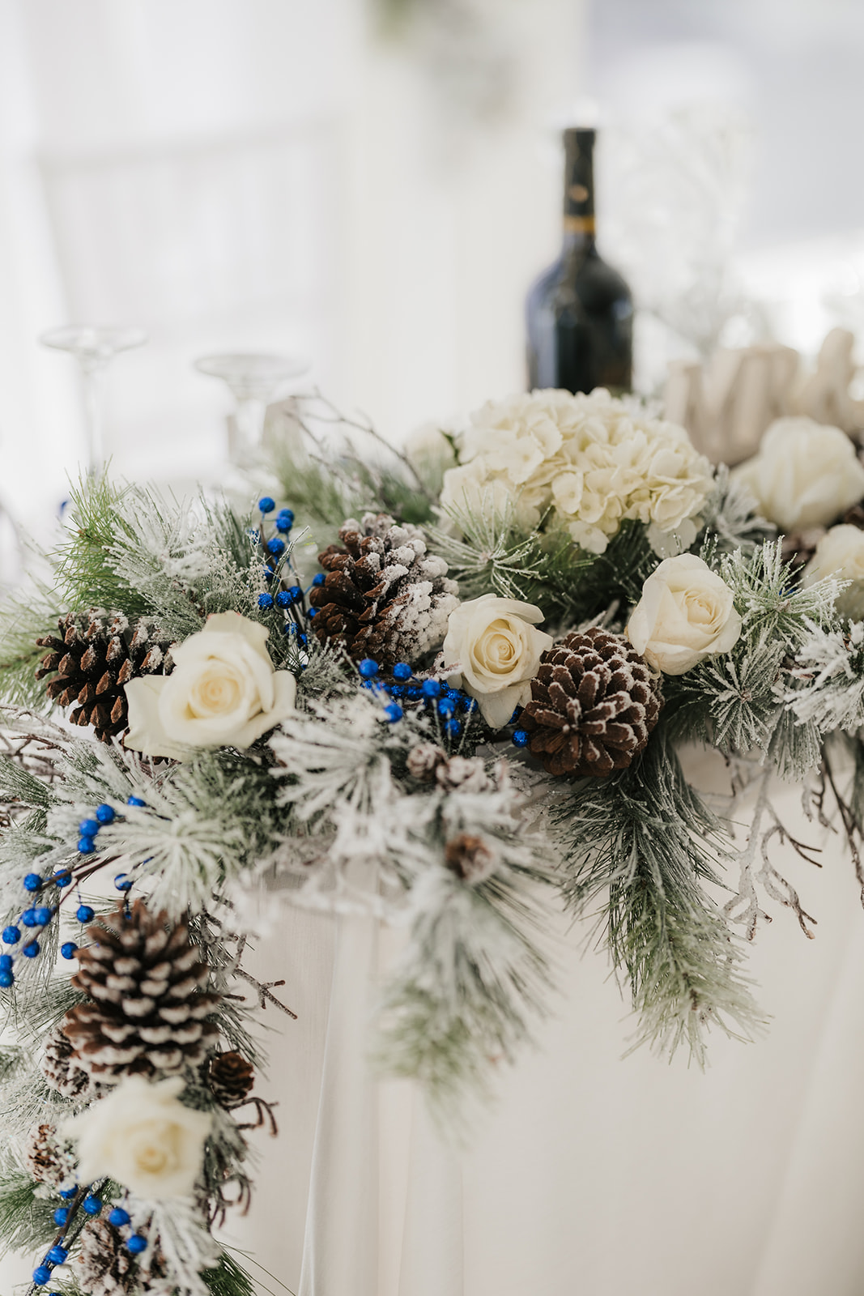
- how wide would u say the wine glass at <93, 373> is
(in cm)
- About 7.0 cm across.
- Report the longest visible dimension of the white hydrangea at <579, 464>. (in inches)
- I'd say 5.7 in.
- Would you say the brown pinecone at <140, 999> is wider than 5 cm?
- yes
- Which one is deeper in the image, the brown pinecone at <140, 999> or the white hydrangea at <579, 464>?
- The white hydrangea, by depth.
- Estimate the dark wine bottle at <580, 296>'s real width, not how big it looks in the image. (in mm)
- My estimate is 85 mm.
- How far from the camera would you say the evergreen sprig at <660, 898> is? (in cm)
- About 67.4 cm from the camera.
